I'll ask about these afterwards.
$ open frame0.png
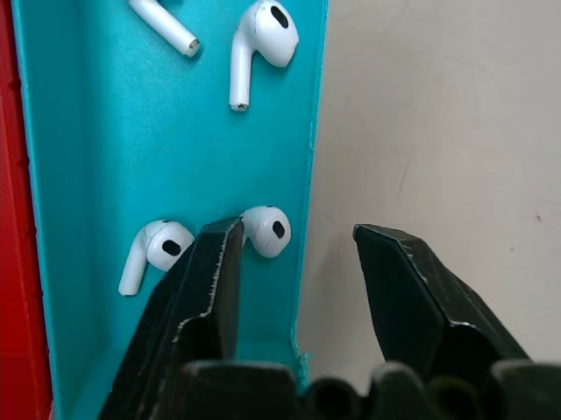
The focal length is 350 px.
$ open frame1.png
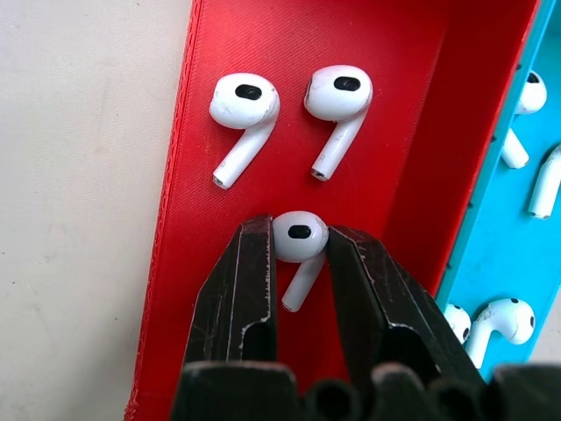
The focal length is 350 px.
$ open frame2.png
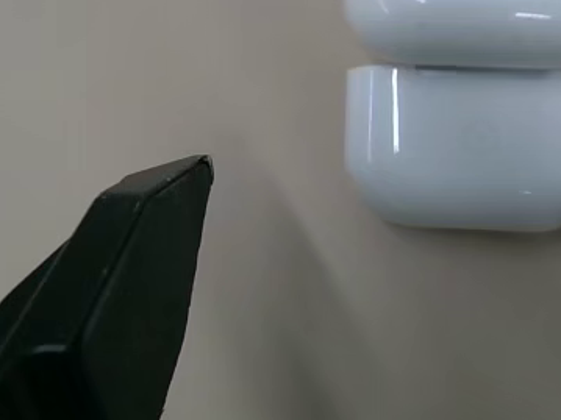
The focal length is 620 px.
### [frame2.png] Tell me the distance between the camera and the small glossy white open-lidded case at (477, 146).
9.7 cm.

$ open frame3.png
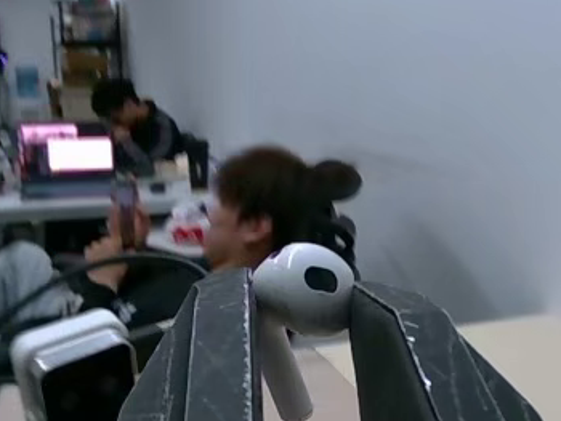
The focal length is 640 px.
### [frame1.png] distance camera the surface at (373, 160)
10.5 cm.

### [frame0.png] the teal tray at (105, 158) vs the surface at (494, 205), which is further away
The surface at (494, 205).

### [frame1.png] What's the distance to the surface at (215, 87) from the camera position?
8.6 cm.

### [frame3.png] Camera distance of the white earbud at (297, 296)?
9.8 cm.

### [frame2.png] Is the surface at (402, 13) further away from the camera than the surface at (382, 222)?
No.

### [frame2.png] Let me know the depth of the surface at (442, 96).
9.8 cm.

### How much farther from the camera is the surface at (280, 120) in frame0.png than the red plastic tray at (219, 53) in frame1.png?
2.4 cm.

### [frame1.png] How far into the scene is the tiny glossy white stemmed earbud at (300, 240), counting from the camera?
9.0 cm.

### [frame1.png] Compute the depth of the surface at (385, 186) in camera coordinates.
10.8 cm.

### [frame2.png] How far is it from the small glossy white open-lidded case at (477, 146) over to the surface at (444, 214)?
1.3 cm.

